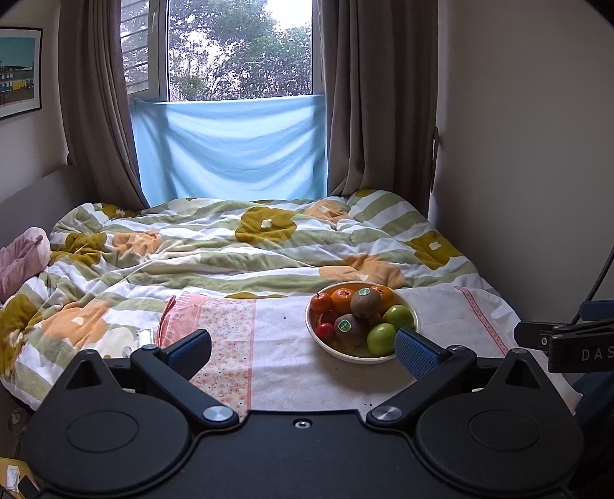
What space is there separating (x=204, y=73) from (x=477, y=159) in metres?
1.512

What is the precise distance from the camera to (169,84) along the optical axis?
1.291 m

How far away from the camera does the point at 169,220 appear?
4.251 feet

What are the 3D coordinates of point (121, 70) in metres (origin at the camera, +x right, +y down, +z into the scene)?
(-0.985, -1.064, 1.044)

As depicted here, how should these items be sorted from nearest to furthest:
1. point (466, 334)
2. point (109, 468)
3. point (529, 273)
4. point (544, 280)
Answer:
point (109, 468), point (466, 334), point (544, 280), point (529, 273)

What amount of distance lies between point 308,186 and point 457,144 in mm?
897

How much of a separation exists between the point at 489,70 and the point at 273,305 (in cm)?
129.5

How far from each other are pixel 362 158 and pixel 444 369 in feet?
4.582

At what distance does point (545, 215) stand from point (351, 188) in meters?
0.965

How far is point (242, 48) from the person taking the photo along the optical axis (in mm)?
1248

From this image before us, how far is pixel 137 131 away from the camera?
4.497 ft

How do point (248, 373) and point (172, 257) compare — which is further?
point (172, 257)

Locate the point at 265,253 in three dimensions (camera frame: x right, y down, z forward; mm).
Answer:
(-134, -45, 1024)

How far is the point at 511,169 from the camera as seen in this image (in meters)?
0.871

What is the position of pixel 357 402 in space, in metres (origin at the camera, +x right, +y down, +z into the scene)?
(0.078, 0.194, 0.370)

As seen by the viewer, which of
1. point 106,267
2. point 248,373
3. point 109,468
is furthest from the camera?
point 106,267

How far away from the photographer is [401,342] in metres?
0.128

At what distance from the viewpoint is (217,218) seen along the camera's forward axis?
1256mm

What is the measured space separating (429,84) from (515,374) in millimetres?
1637

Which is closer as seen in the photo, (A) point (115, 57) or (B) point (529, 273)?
(B) point (529, 273)

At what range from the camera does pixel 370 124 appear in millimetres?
1241

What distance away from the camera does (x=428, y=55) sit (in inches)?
43.79
